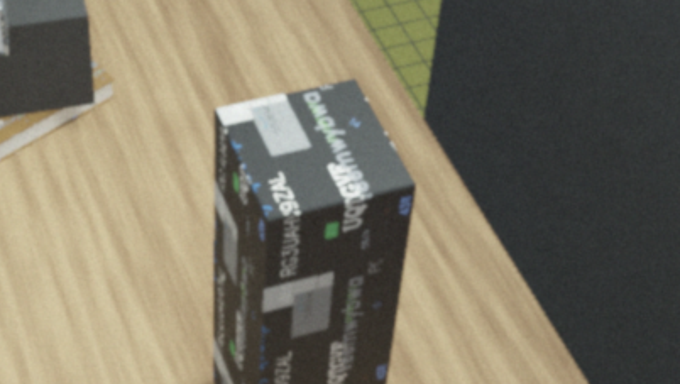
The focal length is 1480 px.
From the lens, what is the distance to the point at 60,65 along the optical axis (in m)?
0.865

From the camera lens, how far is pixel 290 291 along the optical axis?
2.080 feet

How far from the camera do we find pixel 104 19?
3.194 feet

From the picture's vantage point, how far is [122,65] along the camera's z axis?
3.098 ft

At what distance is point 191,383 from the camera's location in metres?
0.779

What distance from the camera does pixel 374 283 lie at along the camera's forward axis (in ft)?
2.140

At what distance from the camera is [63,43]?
0.854 meters
